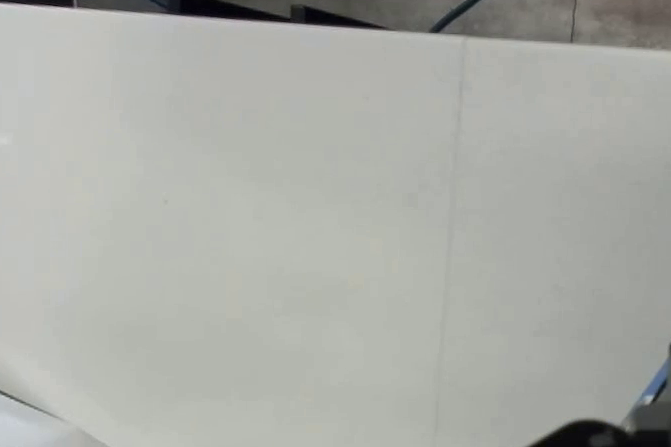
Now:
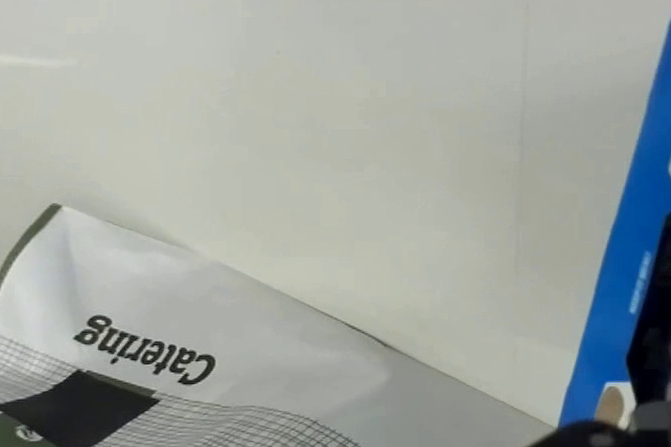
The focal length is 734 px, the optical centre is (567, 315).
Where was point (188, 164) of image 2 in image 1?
[55, 317]
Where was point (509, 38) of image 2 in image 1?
[432, 218]
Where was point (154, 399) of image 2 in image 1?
out of view
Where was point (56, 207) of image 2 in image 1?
out of view
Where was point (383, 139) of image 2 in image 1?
[280, 315]
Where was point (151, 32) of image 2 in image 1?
[25, 166]
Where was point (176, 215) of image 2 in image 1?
[38, 372]
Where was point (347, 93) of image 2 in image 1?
[241, 259]
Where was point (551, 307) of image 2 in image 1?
out of view
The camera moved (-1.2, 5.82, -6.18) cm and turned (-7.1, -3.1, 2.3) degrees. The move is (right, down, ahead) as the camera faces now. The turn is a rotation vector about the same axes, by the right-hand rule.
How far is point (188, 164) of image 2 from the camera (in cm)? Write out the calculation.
Same point in image 1: (55, 317)
Lens distortion: small
Without the rotation = (55, 317) rotated by (7.1, 3.1, -2.3) degrees = (108, 246)
Parallax in y = 246 - 164 = 82 px
Pixels from centre = 246 - 315 = -69 px
Depth = (focal length * move down - pixels from centre * move ahead) / parallax = (734 * 5.82 - (-69) * (-6.18)) / 82 = (4271.88 - 426.42) / 82 = 3845.46 / 82 = 46.9 cm
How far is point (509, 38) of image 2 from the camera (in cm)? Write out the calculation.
Same point in image 1: (432, 218)
Lens distortion: small
Without the rotation = (432, 218) rotated by (7.1, 3.1, -2.3) degrees = (464, 130)
Parallax in y = 130 - 38 = 92 px
Pixels from centre = 130 - 315 = -185 px
Depth = (focal length * move down - pixels from centre * move ahead) / parallax = (734 * 5.82 - (-185) * (-6.18)) / 92 = (4271.88 - 1143.3) / 92 = 3128.58 / 92 = 34.0 cm
